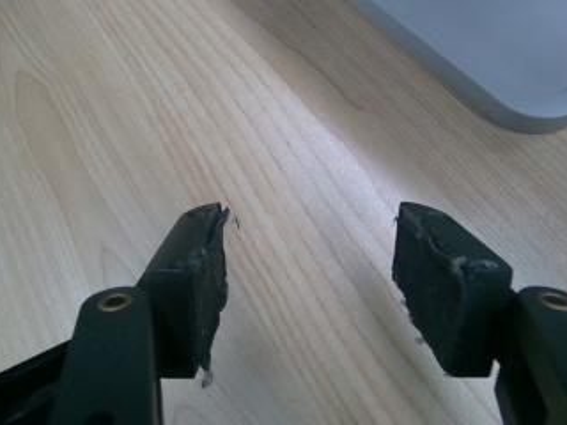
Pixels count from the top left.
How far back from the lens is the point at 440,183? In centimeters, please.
about 14.9 cm
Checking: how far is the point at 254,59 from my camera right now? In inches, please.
about 7.3 in
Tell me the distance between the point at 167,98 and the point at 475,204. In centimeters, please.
about 14.7 cm
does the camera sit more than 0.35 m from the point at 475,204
no
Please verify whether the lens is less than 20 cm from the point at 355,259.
yes
